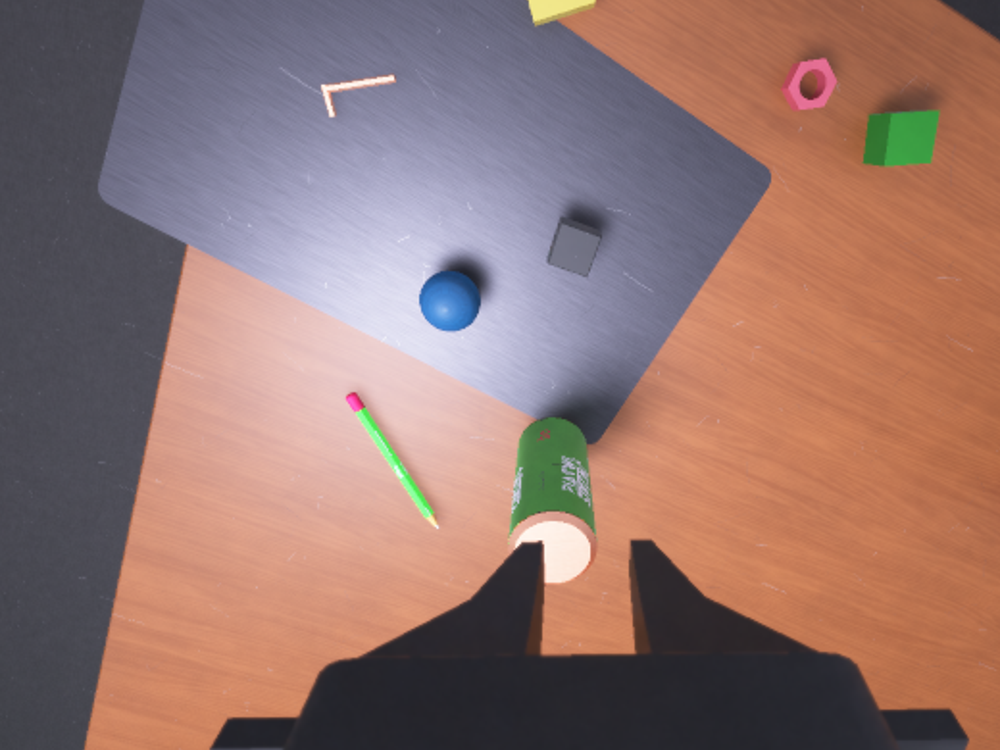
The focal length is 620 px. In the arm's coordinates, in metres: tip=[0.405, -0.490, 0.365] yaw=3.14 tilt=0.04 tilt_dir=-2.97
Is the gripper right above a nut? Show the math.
Nut: pixel (822, 91)
Spot straight below the gripper: (563, 263)
Offset right in the picture ≈ 0.160 m
Offset up in the picture ≈ 0.101 m
Picture right, in the arm's axes = (cos(yaw), sin(yaw)) = (cos(3.14), sin(3.14)) = (-1.000, 0.002)
Picture up, in the arm's axes = (-sin(yaw), cos(yaw)) = (-0.002, -1.000)
Move = offset right × picture right + offset up × picture up = 0.160 × (-1.000, 0.002) + 0.101 × (-0.002, -1.000) = (-0.160, -0.101) m
New position = tip + move = (0.405, -0.490) + (-0.160, -0.101) = (0.245, -0.591) m
Distance to move = √((-0.160)² + (-0.101)²) = 0.189 m
Lined up (within 0.02 m)? 0.189 ≥ 0.02, so no
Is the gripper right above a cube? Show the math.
Cube: pixel (574, 247)
Spot straight below the gripper: (563, 263)
Offset right in the picture ≈ 0.007 m
Offset up in the picture ≈ 0.015 m
Picture right, in the arm's axes = (cos(yaw), sin(yaw)) = (cos(3.14), sin(3.14)) = (-1.000, 0.002)
Picture up, in the arm's axes = (-sin(yaw), cos(yaw)) = (-0.002, -1.000)
Move = offset right × picture right + offset up × picture up = 0.007 × (-1.000, 0.002) + 0.015 × (-0.002, -1.000) = (-0.007, -0.015) m
New position = tip + move = (0.405, -0.490) + (-0.007, -0.015) = (0.398, -0.505) m
Distance to move = √((-0.007)² + (-0.015)²) = 0.017 m
Lined up (within 0.02 m)? 0.017 < 0.02, so yes
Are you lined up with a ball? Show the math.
Ball: pixel (449, 300)
Spot straight below the gripper: (563, 263)
Offset right in the picture ≈ -0.073 m
Offset up in the picture ≈ -0.014 m
Picture right, in the arm's axes = (cos(yaw), sin(yaw)) = (cos(3.14), sin(3.14)) = (-1.000, 0.002)
Picture up, in the arm's axes = (-sin(yaw), cos(yaw)) = (-0.002, -1.000)
Move = offset right × picture right + offset up × picture up = -0.073 × (-1.000, 0.002) + (-0.014) × (-0.002, -1.000) = (0.073, 0.014) m
New position = tip + move = (0.405, -0.490) + (0.073, 0.014) = (0.478, -0.476) m
Distance to move = √(0.073² + 0.014²) = 0.074 m
Lined up (within 0.02 m)? 0.074 ≥ 0.02, so no
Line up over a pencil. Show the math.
Pencil: pixel (391, 456)
Spot straight below the gripper: (563, 263)
Offset right in the picture ≈ -0.136 m
Offset up in the picture ≈ -0.142 m
Picture right, in the arm's axes = (cos(yaw), sin(yaw)) = (cos(3.14), sin(3.14)) = (-1.000, 0.002)
Picture up, in the arm's axes = (-sin(yaw), cos(yaw)) = (-0.002, -1.000)
Move = offset right × picture right + offset up × picture up = -0.136 × (-1.000, 0.002) + (-0.142) × (-0.002, -1.000) = (0.136, 0.142) m
New position = tip + move = (0.405, -0.490) + (0.136, 0.142) = (0.541, -0.348) m
Distance to move = √(0.136² + 0.142²) = 0.197 m
Lined up before the move (within 0.02 m)? 0.197 ≥ 0.02, so no
